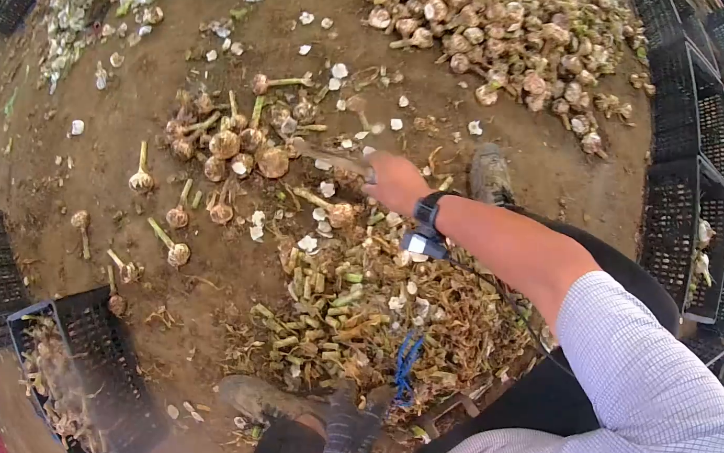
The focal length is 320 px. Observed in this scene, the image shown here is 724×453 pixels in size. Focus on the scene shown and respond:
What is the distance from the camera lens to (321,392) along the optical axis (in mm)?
616

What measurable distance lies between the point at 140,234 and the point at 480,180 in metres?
0.765

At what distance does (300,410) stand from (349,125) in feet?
1.995

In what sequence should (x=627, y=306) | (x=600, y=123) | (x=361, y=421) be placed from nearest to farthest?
1. (x=627, y=306)
2. (x=361, y=421)
3. (x=600, y=123)

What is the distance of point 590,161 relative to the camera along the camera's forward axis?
2.226 ft

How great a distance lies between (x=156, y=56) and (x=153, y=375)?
0.791 metres

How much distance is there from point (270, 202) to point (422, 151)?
0.347 meters

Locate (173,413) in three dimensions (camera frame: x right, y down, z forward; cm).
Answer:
(-46.4, 44.9, 58.4)

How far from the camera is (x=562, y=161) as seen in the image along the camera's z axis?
0.698m

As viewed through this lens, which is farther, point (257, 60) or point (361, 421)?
point (257, 60)

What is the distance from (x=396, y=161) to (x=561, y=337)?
0.369 m

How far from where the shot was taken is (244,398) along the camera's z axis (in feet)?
1.842

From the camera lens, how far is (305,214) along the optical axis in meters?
0.669

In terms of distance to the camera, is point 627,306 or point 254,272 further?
point 254,272

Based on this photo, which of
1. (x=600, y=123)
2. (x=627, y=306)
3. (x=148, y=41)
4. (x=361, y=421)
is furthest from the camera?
(x=600, y=123)

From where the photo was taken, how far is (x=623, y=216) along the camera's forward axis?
0.657 m

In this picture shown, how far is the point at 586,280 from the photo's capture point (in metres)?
0.248

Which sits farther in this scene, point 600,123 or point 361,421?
point 600,123

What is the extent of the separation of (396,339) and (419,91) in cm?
53.2

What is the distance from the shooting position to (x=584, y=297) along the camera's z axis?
23.8 cm

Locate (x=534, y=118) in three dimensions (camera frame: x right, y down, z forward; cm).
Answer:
(41.8, -26.7, 67.0)

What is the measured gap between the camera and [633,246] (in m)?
0.643

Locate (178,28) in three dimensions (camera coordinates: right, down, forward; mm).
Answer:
(-466, -510, 603)
